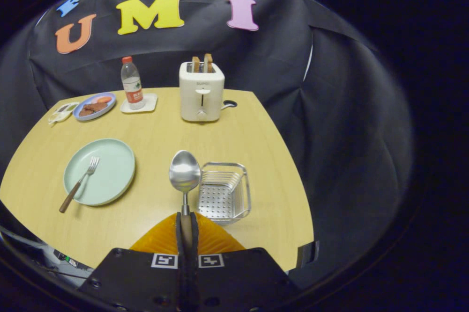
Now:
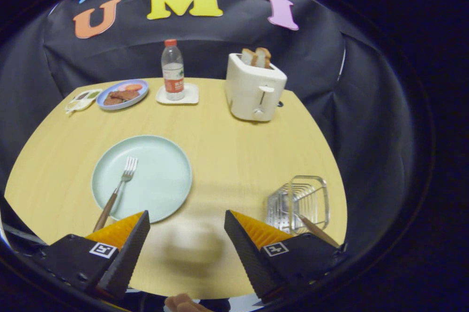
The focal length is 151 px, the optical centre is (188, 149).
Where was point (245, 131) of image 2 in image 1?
[192, 131]
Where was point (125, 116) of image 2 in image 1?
[95, 125]
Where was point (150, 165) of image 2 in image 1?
[107, 162]
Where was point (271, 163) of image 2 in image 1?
[212, 157]
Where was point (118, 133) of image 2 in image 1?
[88, 138]
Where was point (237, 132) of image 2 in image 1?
[183, 132]
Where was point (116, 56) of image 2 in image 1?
[92, 71]
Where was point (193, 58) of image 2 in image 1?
[158, 69]
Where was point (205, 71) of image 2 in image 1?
[169, 80]
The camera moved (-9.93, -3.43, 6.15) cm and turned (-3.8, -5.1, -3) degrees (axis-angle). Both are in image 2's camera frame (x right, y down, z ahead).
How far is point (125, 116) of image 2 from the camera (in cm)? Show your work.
Same point in image 1: (95, 125)
Lens distortion: too large to triangulate
Depth by eye ≈ 43.8 cm
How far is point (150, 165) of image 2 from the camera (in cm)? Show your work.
Same point in image 1: (107, 162)
Lens distortion: too large to triangulate
Depth by eye ≈ 31.2 cm
